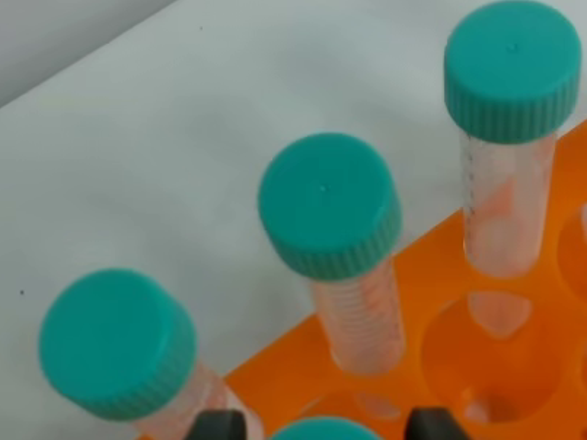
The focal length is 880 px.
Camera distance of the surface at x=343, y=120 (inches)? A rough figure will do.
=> About 11 inches from the camera.
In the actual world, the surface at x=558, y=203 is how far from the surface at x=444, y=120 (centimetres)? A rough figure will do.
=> ~9 centimetres
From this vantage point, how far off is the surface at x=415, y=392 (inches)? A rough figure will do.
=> The depth is 7 inches.
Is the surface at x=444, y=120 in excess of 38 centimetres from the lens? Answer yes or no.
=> No
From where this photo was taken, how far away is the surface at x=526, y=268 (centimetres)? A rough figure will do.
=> Approximately 19 centimetres.
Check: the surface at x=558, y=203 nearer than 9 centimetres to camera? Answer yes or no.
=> No
